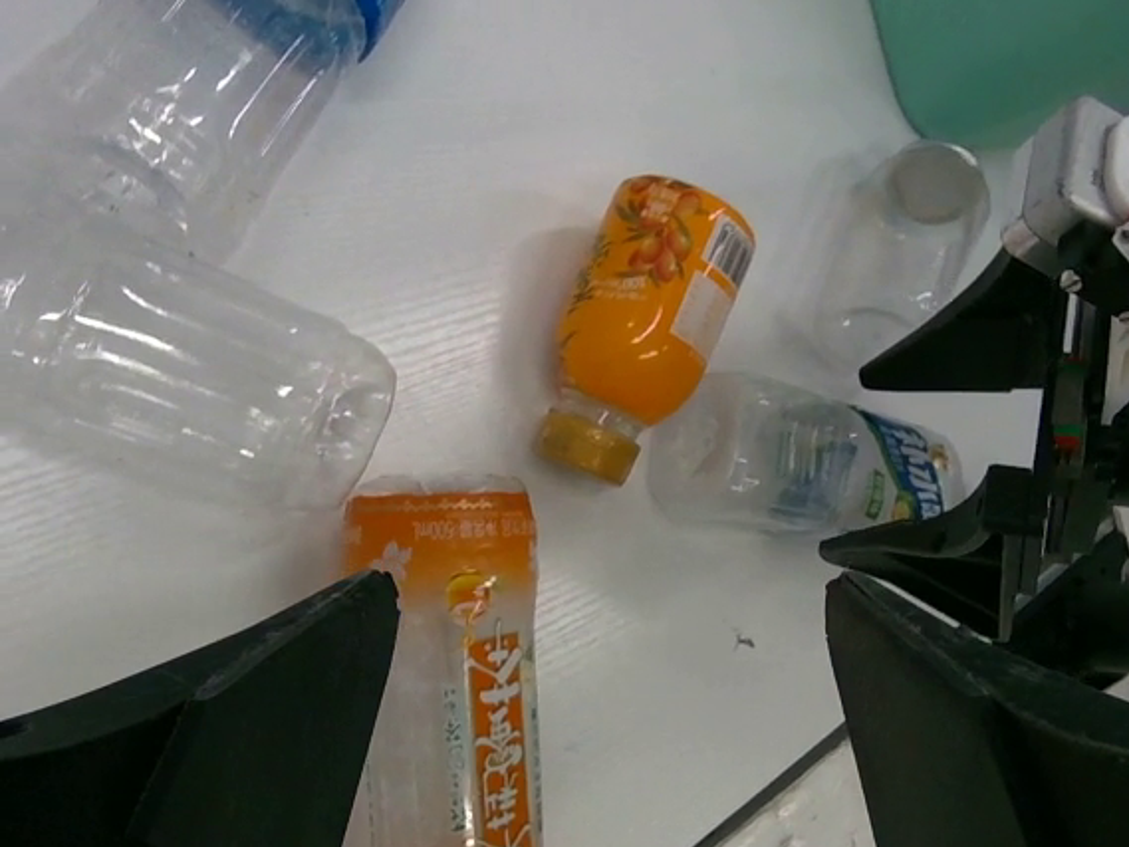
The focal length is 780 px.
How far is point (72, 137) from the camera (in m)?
0.241
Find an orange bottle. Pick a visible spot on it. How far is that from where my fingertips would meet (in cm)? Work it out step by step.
Where the fingertips would meet: at (610, 572), depth ≈ 14.9 cm
Orange bottle: at (659, 286), depth ≈ 29.0 cm
Ahead = object depth - fingertip depth = 29.0 - 14.9 = 14.1 cm
Right of the fingertips ≈ 1.3 cm
Down from the fingertips ≈ -9.1 cm
Total distance = sqrt(ahead^2 + right^2 + down^2) = sqrt(14.1^2 + 1.3^2 + (-9.1)^2) = 16.8 cm
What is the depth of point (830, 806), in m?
0.410
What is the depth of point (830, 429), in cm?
34.6
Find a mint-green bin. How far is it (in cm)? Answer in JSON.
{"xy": [985, 70], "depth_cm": 44.6}
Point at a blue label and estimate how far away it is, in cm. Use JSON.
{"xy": [905, 447], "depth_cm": 36.8}
